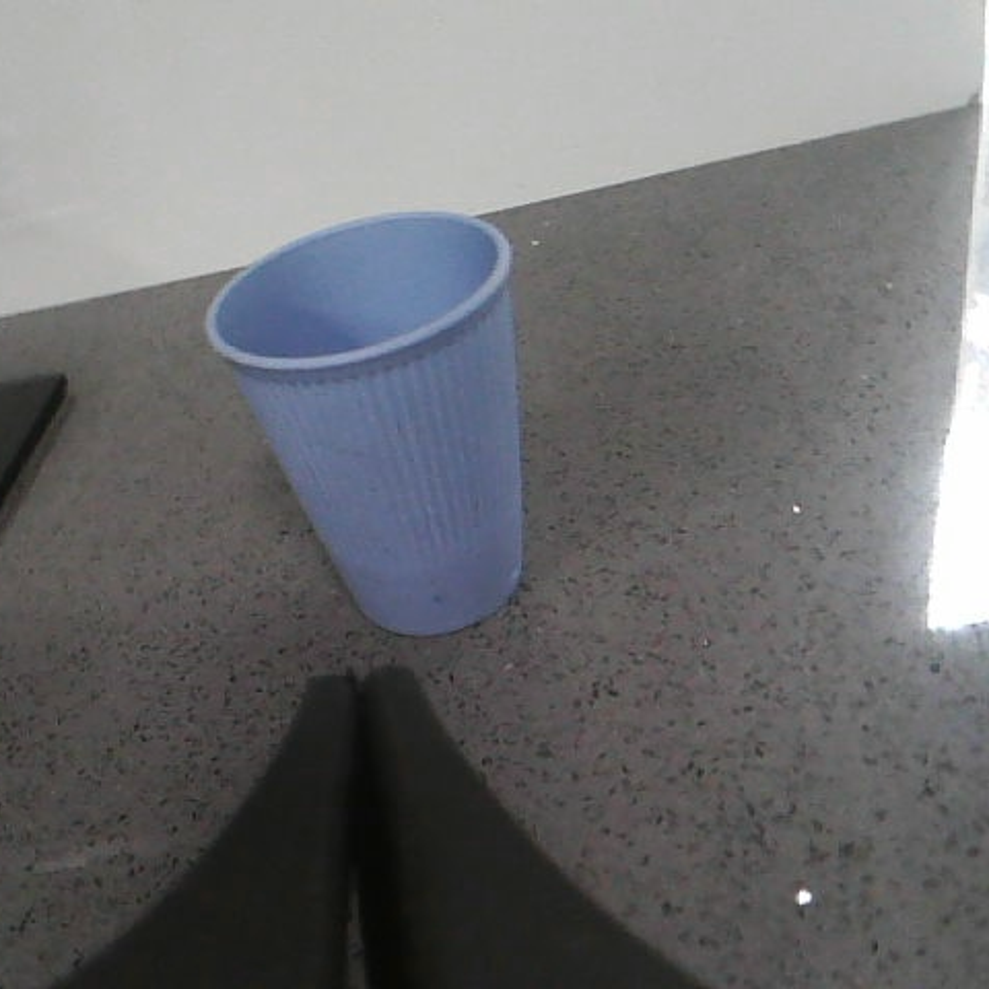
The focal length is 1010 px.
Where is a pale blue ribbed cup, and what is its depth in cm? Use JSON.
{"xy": [427, 505], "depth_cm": 26.6}
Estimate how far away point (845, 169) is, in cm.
48.0
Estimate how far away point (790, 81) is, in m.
0.498
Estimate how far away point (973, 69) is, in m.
0.492
